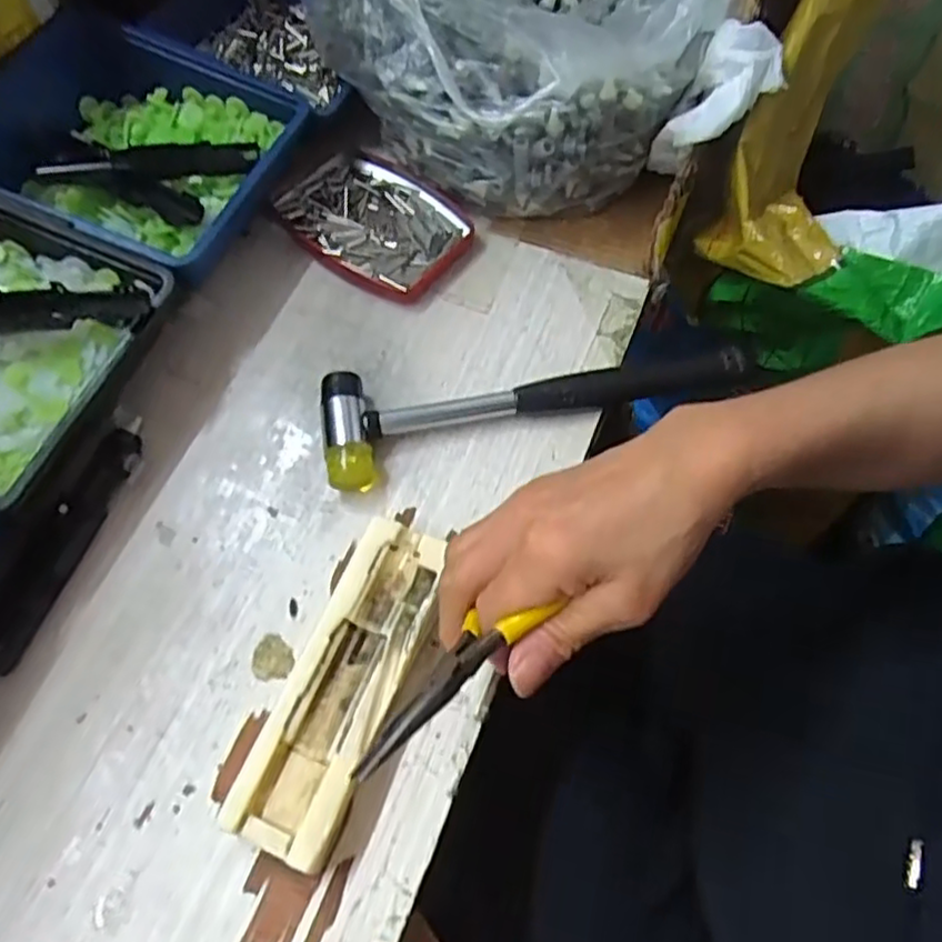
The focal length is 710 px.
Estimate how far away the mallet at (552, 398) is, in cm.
38.5
